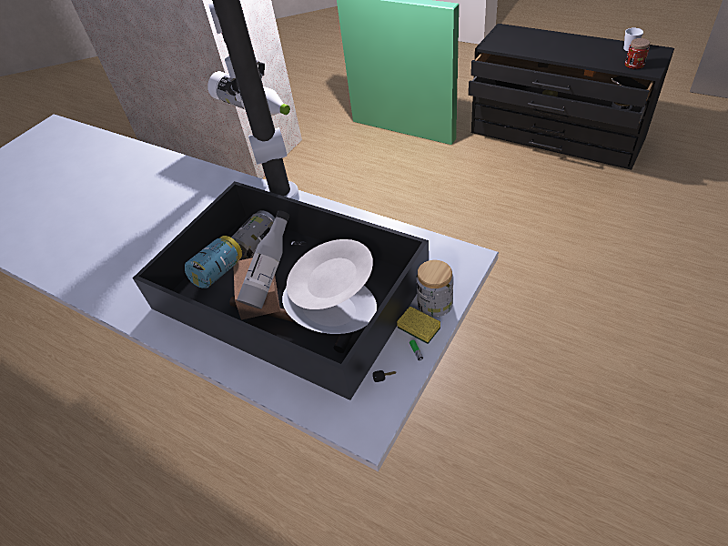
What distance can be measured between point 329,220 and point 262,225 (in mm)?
185

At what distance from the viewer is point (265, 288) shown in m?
1.25

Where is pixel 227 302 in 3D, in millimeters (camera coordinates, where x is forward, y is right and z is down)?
(1398, -347, 75)

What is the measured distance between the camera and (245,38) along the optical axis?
52.50 inches

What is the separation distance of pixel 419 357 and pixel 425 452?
69.1cm

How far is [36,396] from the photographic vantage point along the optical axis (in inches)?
82.10

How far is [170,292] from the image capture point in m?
1.28

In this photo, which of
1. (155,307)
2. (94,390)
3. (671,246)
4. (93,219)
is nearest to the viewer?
(155,307)

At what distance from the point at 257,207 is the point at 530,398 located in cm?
110.8

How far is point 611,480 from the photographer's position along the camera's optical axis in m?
1.66

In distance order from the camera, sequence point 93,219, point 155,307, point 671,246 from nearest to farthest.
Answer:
point 155,307
point 93,219
point 671,246

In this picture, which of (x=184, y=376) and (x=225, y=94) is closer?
(x=225, y=94)

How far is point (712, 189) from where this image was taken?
8.050 feet

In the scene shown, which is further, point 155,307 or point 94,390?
point 94,390

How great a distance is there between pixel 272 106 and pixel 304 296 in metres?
0.72

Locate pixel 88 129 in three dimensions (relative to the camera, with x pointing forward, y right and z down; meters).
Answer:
(2.061, -1.035, -0.539)

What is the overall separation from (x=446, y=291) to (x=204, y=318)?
56.3 centimetres

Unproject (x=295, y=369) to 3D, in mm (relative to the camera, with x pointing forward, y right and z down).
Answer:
(1212, -152, 214)

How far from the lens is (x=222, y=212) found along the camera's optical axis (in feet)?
5.01

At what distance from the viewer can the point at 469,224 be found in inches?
97.20

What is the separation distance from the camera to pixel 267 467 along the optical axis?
1.80 m

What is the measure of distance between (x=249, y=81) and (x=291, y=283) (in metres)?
0.53

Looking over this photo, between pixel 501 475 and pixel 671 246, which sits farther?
pixel 671 246
